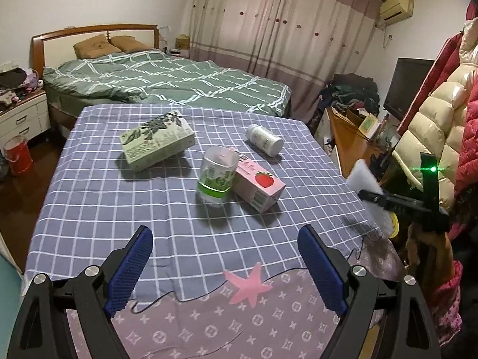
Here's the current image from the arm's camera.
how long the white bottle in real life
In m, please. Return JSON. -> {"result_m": 0.092}
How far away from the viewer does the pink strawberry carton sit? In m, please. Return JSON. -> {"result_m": 0.290}
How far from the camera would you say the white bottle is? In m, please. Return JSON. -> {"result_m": 0.425}
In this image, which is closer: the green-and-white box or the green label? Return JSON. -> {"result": "green label"}
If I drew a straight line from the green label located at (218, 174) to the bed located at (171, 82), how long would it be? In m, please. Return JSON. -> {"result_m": 1.269}
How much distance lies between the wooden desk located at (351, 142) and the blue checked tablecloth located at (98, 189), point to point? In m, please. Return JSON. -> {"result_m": 1.482}
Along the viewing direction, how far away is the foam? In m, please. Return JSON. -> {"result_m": 0.297}
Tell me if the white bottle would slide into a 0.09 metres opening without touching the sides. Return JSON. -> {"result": true}
